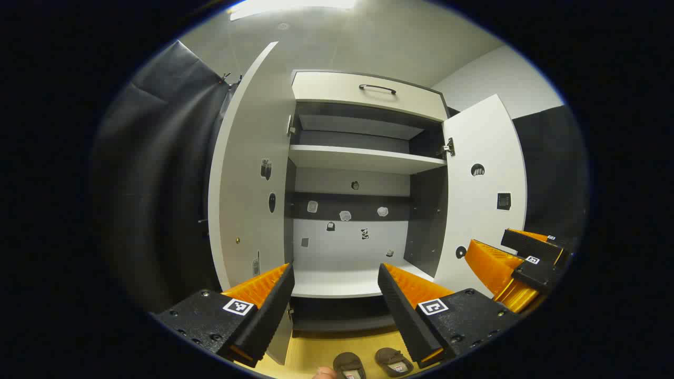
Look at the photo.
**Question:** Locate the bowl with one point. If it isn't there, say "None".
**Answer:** None

